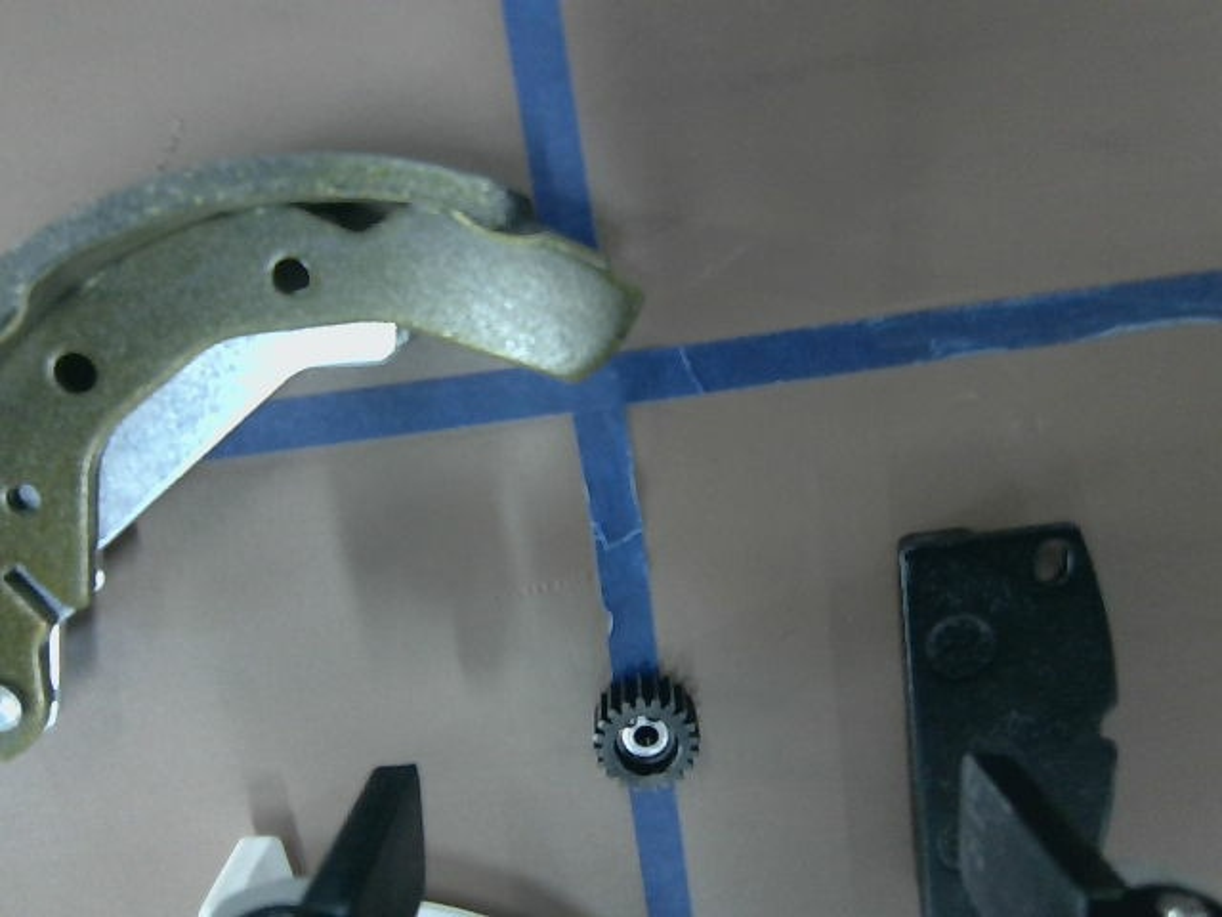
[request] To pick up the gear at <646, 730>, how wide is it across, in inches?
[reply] about 0.8 in
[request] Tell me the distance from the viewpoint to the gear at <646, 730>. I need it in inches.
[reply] about 7.1 in
